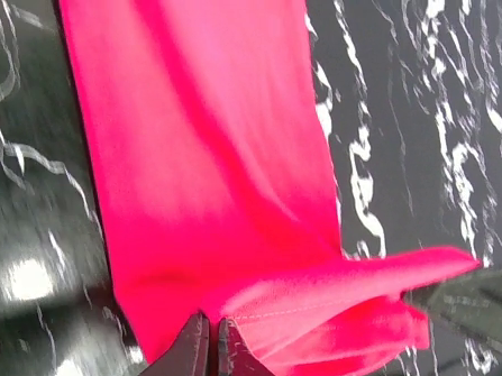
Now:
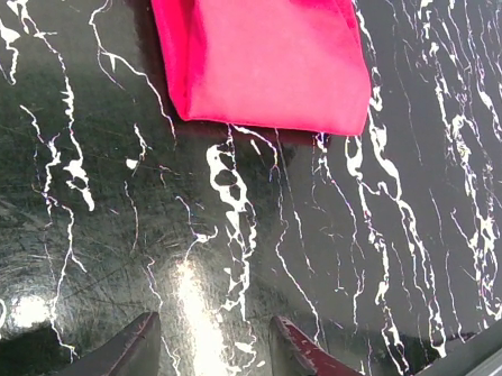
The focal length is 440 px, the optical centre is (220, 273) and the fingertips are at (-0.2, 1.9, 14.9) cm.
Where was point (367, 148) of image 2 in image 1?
[349, 207]
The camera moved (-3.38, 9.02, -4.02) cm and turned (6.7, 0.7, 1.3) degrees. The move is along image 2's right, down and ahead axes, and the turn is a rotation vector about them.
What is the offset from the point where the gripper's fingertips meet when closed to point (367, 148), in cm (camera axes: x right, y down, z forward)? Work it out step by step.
In image 1: (349, 207)
Lens distortion: small
With the camera's turn undone = (349, 207) rotated by (-6.7, -0.7, -1.3) degrees = (341, 256)
Parallax in y = 256 − 148 = 108 px
Pixels from centre = 256 − 273 = -17 px
Depth = (focal length × move down − pixels from centre × move ahead) / parallax = (440 × 9.02 − (-17) × (-4.02)) / 108 = (3968.8 − 68.34) / 108 = 3900.46 / 108 = 36.1 cm
Right of the camera = (x − centre x) × depth / focal length = (367 − 220) × 36.1 / 440 = 12.1 cm
Down from the camera = (y − centre y) × depth / focal length = (148 − 273) × 36.1 / 440 = -10.3 cm
From the fingertips = (right, down, depth) − fingertips = (12.1, -10.3, 36.1) − (-0.2, 1.9, 14.9) = (12.3, -12.2, 21.2) cm
Between the fingers? no
